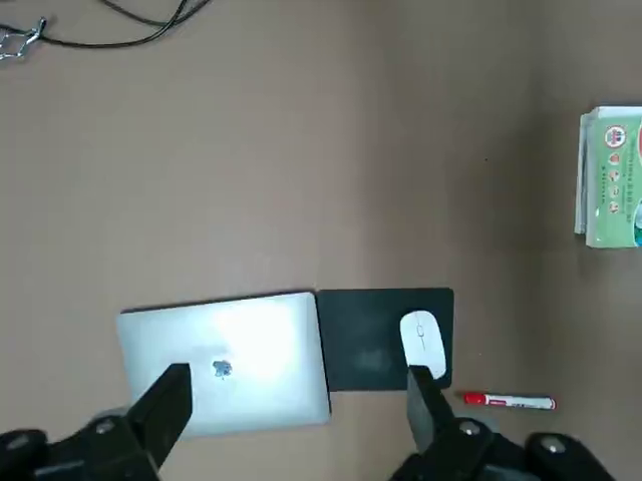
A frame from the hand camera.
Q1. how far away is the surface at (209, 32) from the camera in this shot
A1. 54.3 cm

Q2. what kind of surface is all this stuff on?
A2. a plain, smooth brownish-grey surface

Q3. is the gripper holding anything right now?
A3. No, the gripper's jaws are open with nothing held between them.

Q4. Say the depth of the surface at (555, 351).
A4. 59.8 cm

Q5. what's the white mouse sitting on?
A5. The white mouse is on a dark mouse pad.

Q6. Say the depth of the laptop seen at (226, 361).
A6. 59.6 cm

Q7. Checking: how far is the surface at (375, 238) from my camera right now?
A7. 57.9 cm

